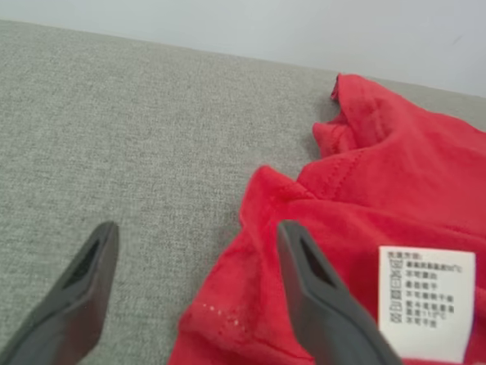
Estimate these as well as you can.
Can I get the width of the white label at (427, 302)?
Roughly 1.1 inches
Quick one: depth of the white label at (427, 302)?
Roughly 4.4 inches
